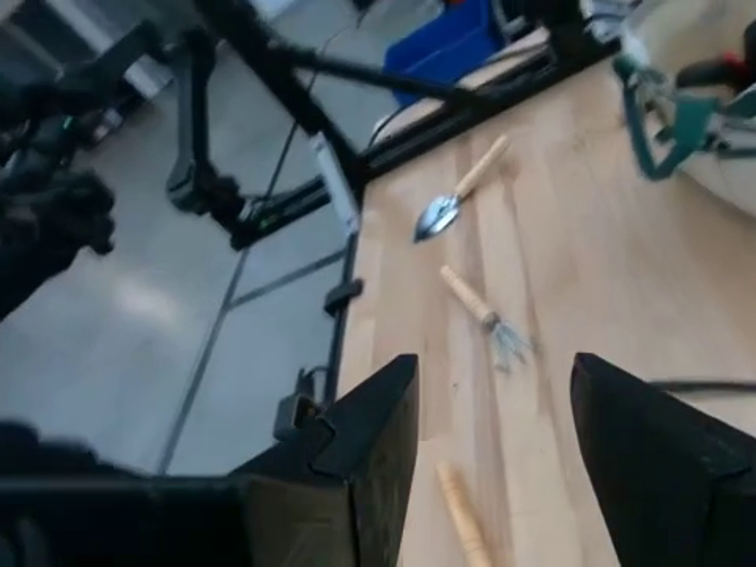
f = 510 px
Operator: Distance from the jaw tips to the wooden handle @ <460, 509> along the approach axis, in cm? No need to be exact. Just the number.
Robot: 20
Operator: Along the gripper's own up/down axis, how far is the wooden handle @ <460, 509> from the gripper's pointing line, in cm? No need to be exact.
Robot: down: 23
